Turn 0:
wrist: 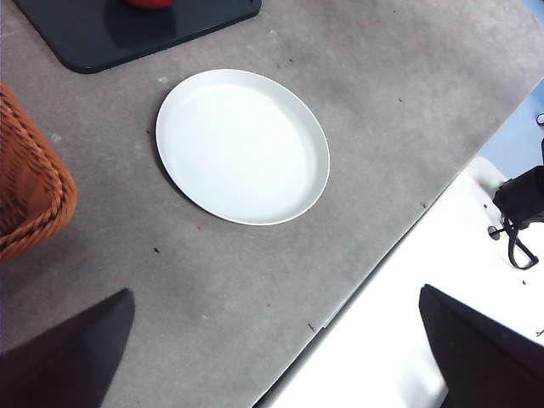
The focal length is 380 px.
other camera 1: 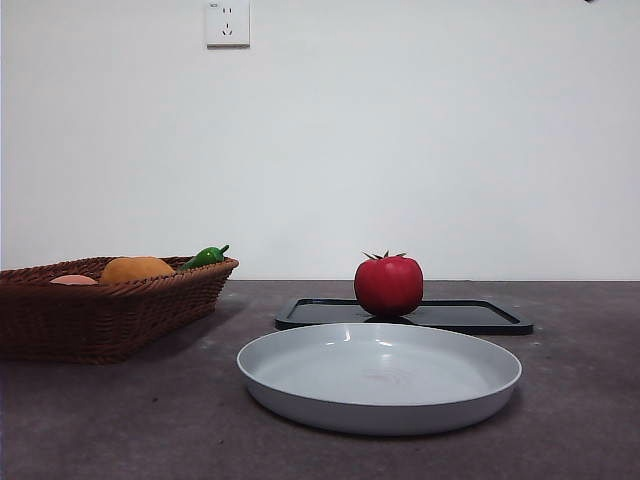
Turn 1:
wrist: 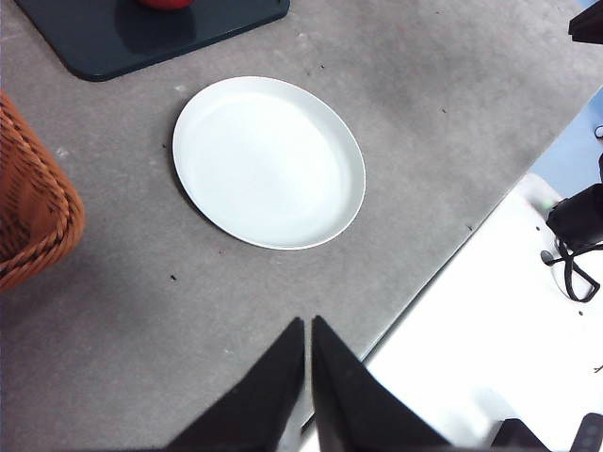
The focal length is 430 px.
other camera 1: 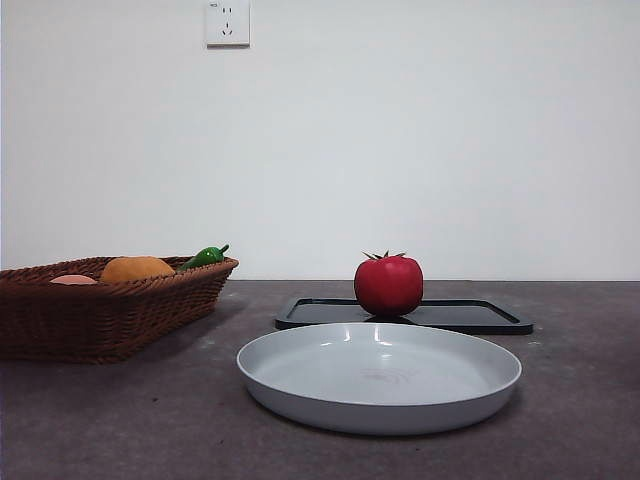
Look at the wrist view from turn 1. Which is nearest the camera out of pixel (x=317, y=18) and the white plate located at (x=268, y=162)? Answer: the white plate located at (x=268, y=162)
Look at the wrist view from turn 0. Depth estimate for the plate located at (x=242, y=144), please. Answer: 41.7 cm
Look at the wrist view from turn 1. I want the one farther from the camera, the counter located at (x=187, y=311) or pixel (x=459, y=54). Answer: pixel (x=459, y=54)
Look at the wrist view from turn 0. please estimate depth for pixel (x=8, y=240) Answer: 24.8 cm
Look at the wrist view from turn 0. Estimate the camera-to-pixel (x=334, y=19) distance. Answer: 56.9 cm
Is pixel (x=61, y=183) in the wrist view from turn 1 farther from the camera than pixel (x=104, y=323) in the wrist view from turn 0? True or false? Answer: true
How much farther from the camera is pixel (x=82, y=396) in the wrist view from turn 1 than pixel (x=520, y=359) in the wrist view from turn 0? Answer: 21.1 cm
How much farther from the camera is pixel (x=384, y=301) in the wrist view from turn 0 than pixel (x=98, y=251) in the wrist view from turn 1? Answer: 7.8 cm
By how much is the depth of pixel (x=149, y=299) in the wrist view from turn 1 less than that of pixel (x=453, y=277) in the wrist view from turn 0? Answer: 12.5 cm
